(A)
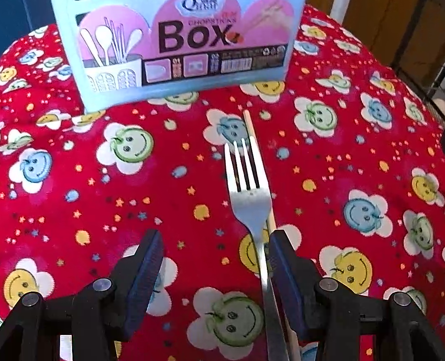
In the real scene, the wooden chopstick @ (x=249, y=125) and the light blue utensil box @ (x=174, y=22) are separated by 9 centimetres, point to point.
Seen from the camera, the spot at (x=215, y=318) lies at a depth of 12 centimetres.
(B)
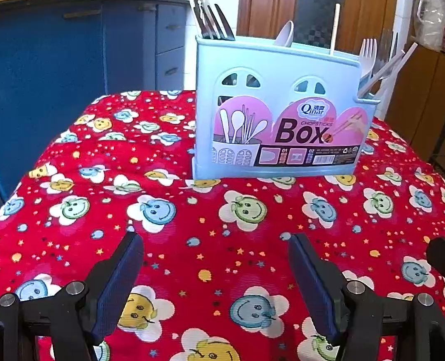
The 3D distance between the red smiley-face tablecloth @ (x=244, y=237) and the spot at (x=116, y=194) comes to 12 centimetres.
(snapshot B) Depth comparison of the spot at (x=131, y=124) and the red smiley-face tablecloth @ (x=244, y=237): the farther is the spot at (x=131, y=124).
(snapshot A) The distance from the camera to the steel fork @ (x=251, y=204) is 15 centimetres.
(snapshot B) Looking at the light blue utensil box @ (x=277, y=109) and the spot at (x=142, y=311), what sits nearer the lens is the spot at (x=142, y=311).
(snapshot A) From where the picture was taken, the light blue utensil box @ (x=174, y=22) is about 14 centimetres away.
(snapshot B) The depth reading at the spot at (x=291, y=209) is 22 centimetres.
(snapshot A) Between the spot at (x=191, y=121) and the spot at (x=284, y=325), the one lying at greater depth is the spot at (x=191, y=121).
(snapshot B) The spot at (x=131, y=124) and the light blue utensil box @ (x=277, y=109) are 24 centimetres apart.
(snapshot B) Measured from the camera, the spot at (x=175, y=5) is 103 centimetres away.
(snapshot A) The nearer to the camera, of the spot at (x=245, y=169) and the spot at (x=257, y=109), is the spot at (x=245, y=169).
